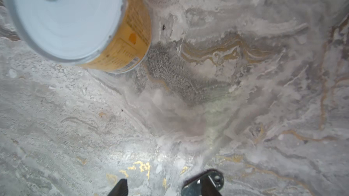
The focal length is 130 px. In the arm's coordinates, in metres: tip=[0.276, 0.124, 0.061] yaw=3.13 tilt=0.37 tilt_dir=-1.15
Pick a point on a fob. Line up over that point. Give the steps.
Fob: pixel (191, 192)
Spot straight below the gripper: (168, 153)
Error right in the image ≈ 0.024 m
Error up in the image ≈ -0.042 m
Image right, in the arm's axes = (cos(yaw), sin(yaw)) = (cos(3.13), sin(3.13)) = (-1.000, 0.012)
Image up, in the arm's axes = (-sin(yaw), cos(yaw)) = (-0.012, -1.000)
Move = error right · image right + error up · image up = 0.024 · (-1.000, 0.012) + (-0.042) · (-0.012, -1.000) = (-0.023, 0.042) m
Goal = tip + move = (0.276, 0.124) + (-0.023, 0.042) = (0.253, 0.166) m
Distance to move = √((-0.023)² + 0.042²) = 0.048 m
Lined up to begin with (within 0.02 m)? 0.048 ≥ 0.02, so no
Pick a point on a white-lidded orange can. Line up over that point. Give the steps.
White-lidded orange can: pixel (76, 27)
Spot straight below the gripper: (168, 153)
Error right in the image ≈ -0.046 m
Error up in the image ≈ 0.096 m
Image right, in the arm's axes = (cos(yaw), sin(yaw)) = (cos(3.13), sin(3.13)) = (-1.000, 0.012)
Image up, in the arm's axes = (-sin(yaw), cos(yaw)) = (-0.012, -1.000)
Move = error right · image right + error up · image up = -0.046 · (-1.000, 0.012) + 0.096 · (-0.012, -1.000) = (0.045, -0.097) m
Goal = tip + move = (0.276, 0.124) + (0.045, -0.097) = (0.321, 0.027) m
Distance to move = √(0.045² + (-0.097)²) = 0.107 m
Lined up to begin with (within 0.02 m)? 0.107 ≥ 0.02, so no
